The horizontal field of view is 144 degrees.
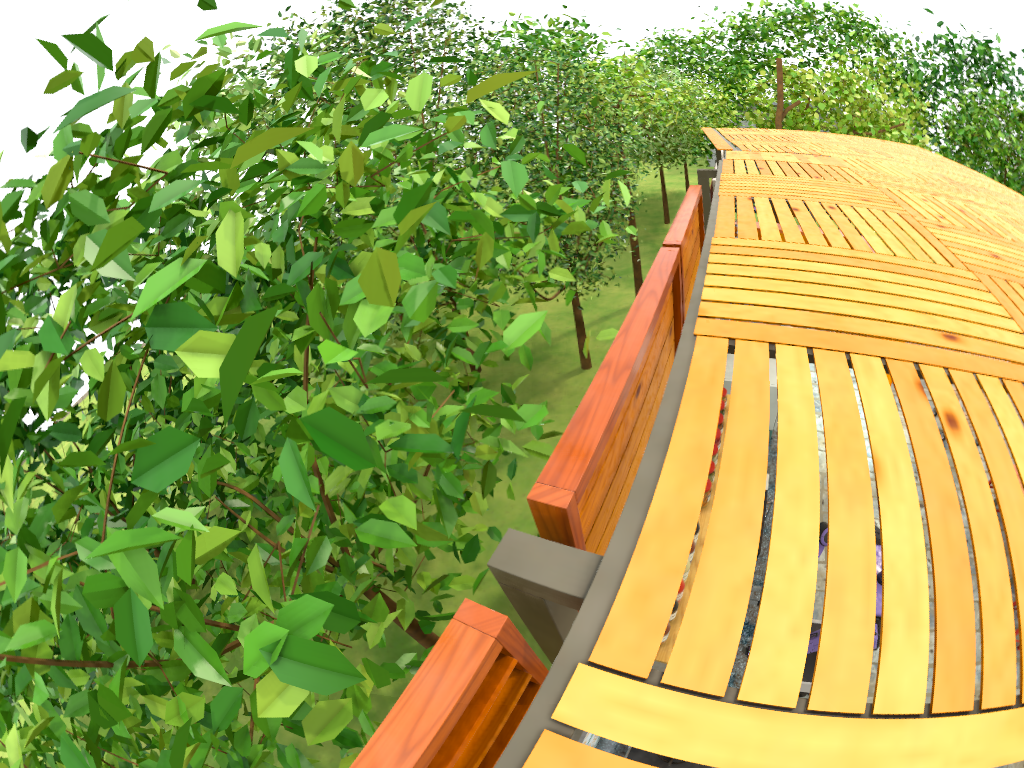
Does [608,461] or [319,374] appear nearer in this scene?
[608,461]

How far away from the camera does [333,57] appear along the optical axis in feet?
4.161

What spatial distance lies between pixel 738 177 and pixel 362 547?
8.162 ft

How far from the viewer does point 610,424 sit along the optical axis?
63.1 cm

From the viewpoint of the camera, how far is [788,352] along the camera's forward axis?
1.952 ft

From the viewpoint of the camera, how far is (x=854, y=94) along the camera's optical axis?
363.3 centimetres

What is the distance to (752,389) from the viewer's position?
55.3 cm

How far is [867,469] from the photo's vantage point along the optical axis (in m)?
0.378

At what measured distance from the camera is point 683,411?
558mm

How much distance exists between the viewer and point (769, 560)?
13.66 inches

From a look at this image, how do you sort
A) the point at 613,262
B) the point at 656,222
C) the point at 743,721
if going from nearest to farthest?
the point at 743,721, the point at 613,262, the point at 656,222

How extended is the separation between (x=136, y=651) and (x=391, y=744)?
18.48 inches

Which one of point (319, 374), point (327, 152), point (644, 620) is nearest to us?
point (644, 620)

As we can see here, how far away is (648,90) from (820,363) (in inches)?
185.11

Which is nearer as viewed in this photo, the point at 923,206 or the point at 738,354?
the point at 738,354

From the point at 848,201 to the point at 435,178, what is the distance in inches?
71.65

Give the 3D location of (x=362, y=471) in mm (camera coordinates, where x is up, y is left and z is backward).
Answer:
(-246, 420, -1079)

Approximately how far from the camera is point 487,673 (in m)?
0.413

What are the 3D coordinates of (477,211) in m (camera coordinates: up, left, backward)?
(0.631, 0.126, -1.401)

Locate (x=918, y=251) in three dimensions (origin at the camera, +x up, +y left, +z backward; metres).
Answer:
(0.411, -1.260, -0.766)

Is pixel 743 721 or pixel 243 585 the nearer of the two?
pixel 743 721

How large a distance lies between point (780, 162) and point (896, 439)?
2.481 m

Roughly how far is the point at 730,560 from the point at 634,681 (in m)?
0.163
